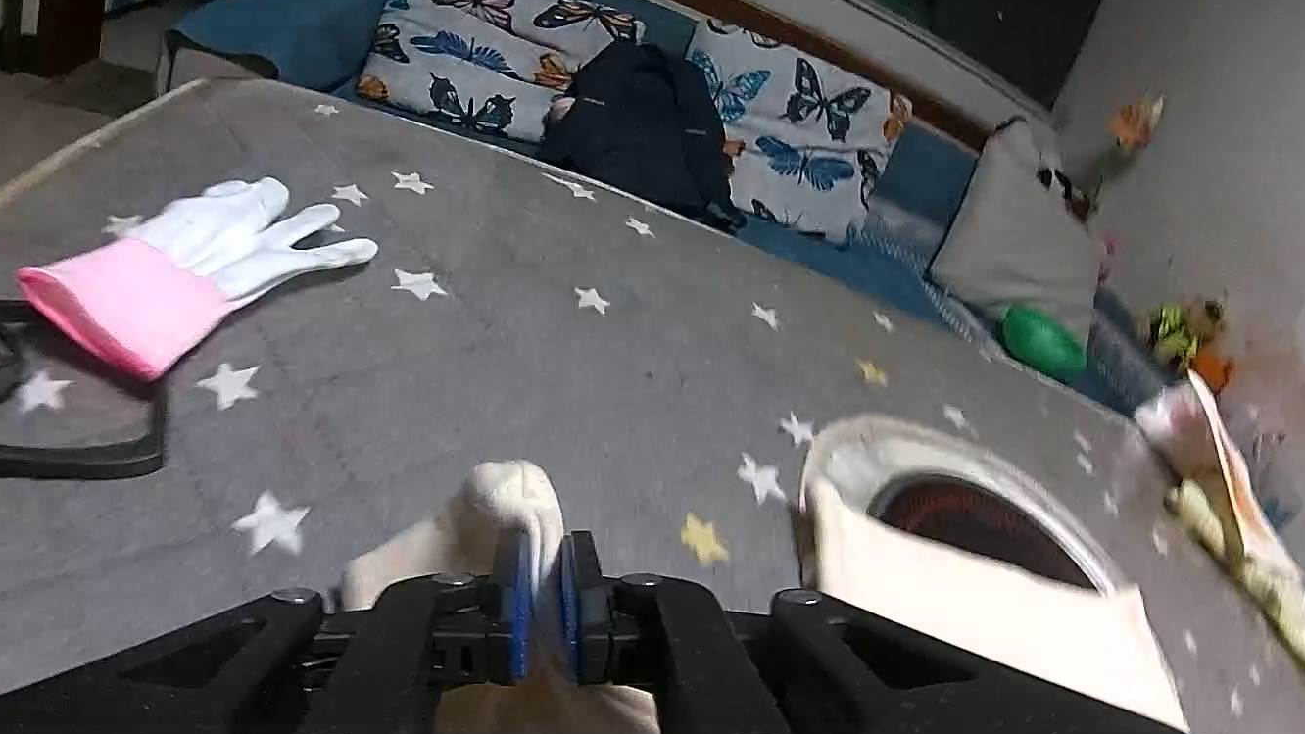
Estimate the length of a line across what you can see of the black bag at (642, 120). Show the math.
True size ≈ 37.5 cm
Edge pixels: (565, 90), (725, 152)
Size in pixels = √((725 − 565)² + (152 − 90)²) = 172 px
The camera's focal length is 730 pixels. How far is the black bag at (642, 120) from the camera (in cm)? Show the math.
Distance from the camera = focal length × true size ÷ size in pixels = 730 × 37.5 ÷ 172 = 159.2 cm
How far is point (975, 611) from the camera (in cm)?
29.6
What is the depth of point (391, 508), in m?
0.246
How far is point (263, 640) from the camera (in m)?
0.085
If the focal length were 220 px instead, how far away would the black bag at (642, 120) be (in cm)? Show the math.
Distance from the camera = focal length × true size ÷ size in pixels = 220 × 37.5 ÷ 172 = 48.0 cm
